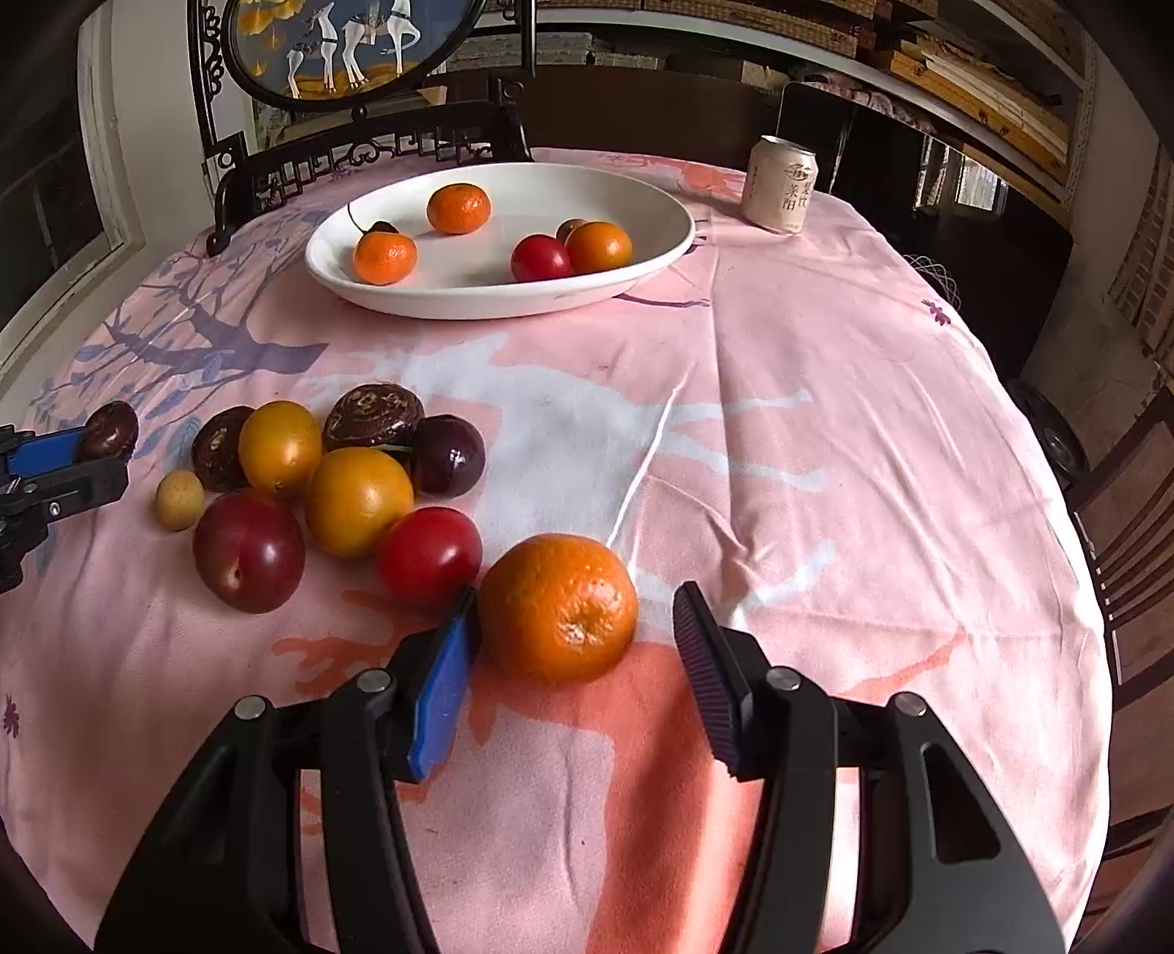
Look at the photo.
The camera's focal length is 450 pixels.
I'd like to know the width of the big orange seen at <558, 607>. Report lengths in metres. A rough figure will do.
About 0.04 m, judging by the image.
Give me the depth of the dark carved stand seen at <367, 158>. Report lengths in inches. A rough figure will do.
Somewhere near 15 in.
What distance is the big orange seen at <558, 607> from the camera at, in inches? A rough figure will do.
It's roughly 4 in from the lens.
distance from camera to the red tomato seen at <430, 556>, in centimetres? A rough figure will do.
12 cm.
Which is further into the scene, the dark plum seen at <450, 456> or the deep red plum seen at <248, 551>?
The dark plum, it's more distant.
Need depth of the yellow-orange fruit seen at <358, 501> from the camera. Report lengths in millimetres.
The camera is 122 mm from the yellow-orange fruit seen at <358, 501>.
